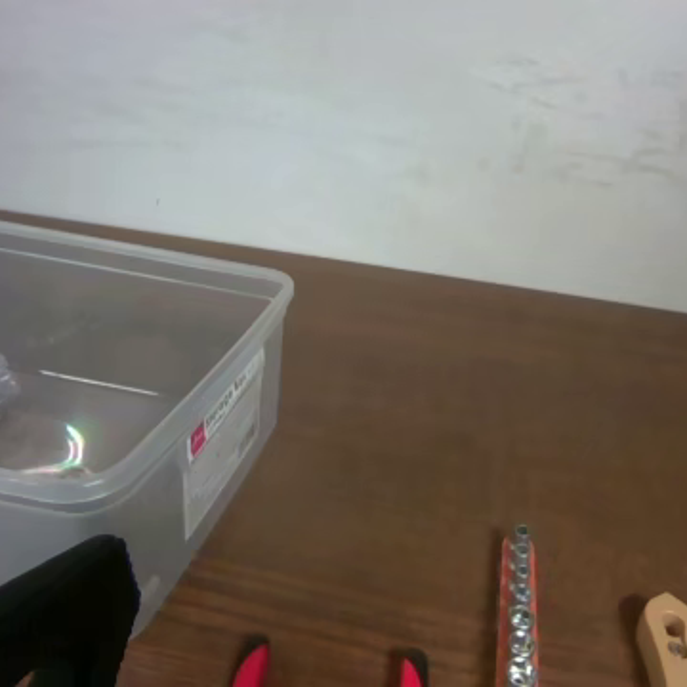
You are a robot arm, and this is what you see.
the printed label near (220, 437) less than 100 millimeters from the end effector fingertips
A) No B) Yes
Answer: A
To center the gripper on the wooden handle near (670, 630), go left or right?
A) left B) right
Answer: B
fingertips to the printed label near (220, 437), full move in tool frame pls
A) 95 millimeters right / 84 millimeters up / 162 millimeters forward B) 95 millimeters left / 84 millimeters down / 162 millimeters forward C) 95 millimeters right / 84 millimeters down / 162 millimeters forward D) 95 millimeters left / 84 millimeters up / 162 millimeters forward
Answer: B
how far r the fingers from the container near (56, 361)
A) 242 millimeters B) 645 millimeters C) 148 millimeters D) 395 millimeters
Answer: D
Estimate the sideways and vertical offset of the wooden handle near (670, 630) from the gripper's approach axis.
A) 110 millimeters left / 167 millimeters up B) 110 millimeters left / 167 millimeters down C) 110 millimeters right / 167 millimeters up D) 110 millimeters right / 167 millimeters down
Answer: D
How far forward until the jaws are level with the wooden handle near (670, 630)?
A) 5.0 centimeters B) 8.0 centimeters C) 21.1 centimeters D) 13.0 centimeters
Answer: D
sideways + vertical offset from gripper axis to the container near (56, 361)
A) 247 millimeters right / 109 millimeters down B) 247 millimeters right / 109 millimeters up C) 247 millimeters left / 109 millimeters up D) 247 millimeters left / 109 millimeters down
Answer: D
